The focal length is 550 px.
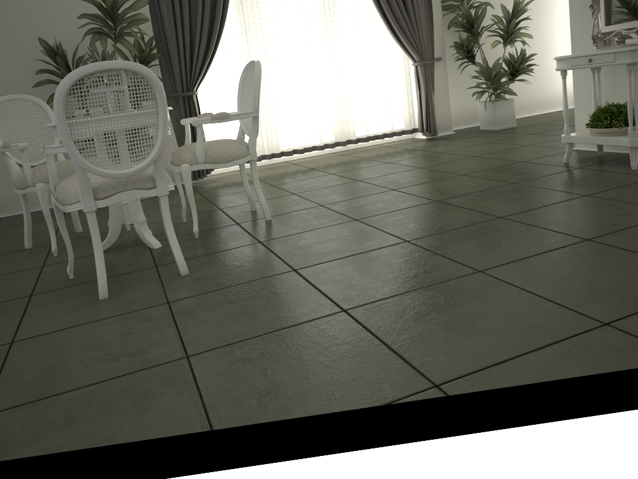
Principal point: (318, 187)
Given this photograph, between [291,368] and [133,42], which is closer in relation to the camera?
[291,368]

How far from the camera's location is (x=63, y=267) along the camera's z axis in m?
3.20

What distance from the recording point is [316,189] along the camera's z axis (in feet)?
15.0

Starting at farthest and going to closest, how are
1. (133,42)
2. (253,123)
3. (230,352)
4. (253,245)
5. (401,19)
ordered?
(401,19) → (133,42) → (253,123) → (253,245) → (230,352)

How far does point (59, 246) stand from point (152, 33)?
8.98ft

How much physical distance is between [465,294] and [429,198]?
167 centimetres

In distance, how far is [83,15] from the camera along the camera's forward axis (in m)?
4.64

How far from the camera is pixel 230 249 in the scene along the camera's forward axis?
311 cm

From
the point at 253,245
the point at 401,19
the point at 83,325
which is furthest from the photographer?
the point at 401,19

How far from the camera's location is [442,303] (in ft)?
6.57

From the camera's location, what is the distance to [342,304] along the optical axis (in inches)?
83.3

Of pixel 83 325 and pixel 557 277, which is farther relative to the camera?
pixel 83 325

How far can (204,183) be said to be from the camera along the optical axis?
573 centimetres

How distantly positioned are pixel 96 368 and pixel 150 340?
0.70ft

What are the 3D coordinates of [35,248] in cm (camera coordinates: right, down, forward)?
(-196, 42, 380)

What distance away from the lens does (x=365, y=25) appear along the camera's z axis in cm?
642

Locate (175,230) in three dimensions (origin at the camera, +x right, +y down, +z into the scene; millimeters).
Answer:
(-983, 294, 3765)

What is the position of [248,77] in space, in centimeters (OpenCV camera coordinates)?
(-49, -76, 381)

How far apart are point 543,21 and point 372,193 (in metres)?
5.23

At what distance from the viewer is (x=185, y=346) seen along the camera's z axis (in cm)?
194

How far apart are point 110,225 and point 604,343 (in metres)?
2.83

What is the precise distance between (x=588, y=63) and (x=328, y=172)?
8.01 feet

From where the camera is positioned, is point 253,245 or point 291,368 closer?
point 291,368
